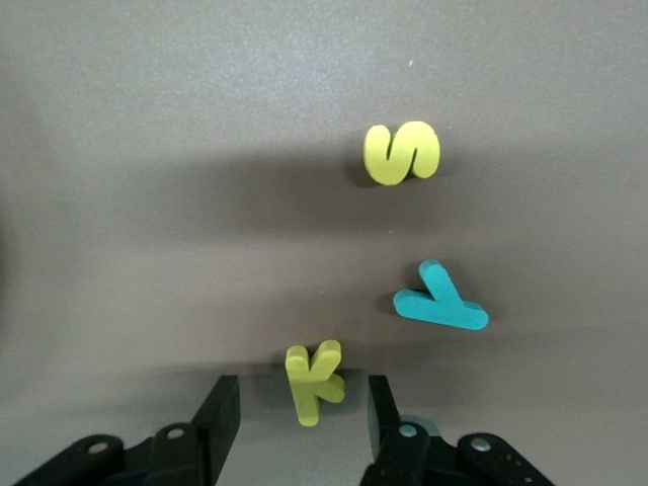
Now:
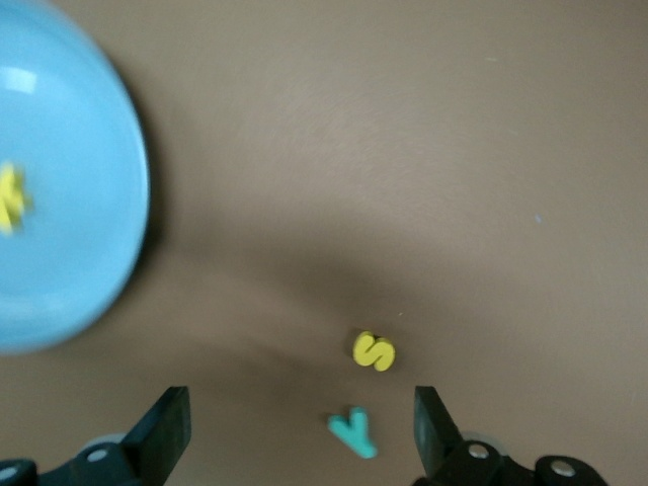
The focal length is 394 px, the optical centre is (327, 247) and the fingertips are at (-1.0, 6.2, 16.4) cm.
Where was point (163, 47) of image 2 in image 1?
out of view
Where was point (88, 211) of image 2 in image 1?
out of view
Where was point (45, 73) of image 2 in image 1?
out of view
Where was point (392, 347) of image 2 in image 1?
[427, 125]
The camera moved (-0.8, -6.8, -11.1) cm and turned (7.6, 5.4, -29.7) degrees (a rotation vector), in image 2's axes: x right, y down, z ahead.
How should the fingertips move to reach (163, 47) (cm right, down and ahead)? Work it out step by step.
In image 1: out of view, so can't triangulate
Depth by eye ≈ 22.6 cm
Right of the camera ≈ -9.5 cm
Down from the camera ≈ -11.6 cm
Offset = (right, down, depth) − fingertips = (-9.5, -11.6, 22.6) − (-1.0, 6.2, 16.4) = (-8.5, -17.8, 6.2) cm
Between the fingers? no
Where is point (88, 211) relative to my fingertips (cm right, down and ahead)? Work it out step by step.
In image 1: out of view, so can't triangulate
Depth by eye ≈ 23.3 cm
Right of the camera ≈ -14.3 cm
Down from the camera ≈ -2.2 cm
Offset = (right, down, depth) − fingertips = (-14.3, -2.2, 23.3) − (-1.0, 6.2, 16.4) = (-13.3, -8.4, 6.9) cm
Between the fingers? no
